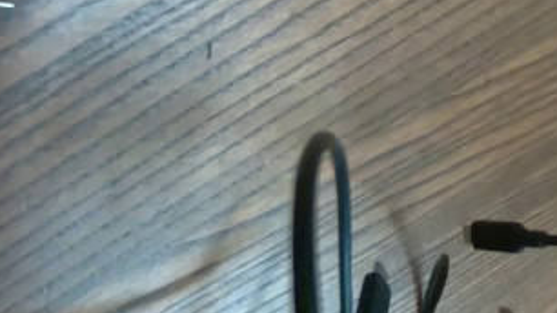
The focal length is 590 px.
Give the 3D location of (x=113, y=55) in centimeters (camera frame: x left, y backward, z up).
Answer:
(5.6, -22.4, 3.5)

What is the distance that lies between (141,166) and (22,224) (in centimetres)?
4.4

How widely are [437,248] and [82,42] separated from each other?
0.618 ft

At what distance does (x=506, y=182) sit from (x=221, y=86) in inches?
6.42

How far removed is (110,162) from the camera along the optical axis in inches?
9.14

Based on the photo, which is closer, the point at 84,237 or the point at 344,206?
the point at 84,237

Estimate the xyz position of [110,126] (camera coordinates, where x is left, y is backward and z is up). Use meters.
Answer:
(0.059, -0.229, 0.010)

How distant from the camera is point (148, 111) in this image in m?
0.23

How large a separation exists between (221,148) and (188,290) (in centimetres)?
6.2

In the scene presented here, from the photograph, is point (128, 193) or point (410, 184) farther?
point (410, 184)

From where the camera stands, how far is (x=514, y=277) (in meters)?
0.33

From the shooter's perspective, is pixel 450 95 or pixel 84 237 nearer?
pixel 84 237

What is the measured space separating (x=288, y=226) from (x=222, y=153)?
45mm

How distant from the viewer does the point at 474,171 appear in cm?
29.5

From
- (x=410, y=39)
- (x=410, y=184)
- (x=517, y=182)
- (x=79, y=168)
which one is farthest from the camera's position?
(x=517, y=182)

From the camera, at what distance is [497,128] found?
29.3 cm

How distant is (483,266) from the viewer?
0.31 m

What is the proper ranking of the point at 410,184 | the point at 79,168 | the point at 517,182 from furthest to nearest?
the point at 517,182 > the point at 410,184 > the point at 79,168

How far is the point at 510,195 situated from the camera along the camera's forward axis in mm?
308

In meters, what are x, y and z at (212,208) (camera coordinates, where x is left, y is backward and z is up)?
(0.026, -0.250, -0.021)

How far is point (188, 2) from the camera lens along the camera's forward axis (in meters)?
0.23

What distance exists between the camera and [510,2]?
27.6 centimetres

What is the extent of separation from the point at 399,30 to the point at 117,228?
14.2cm
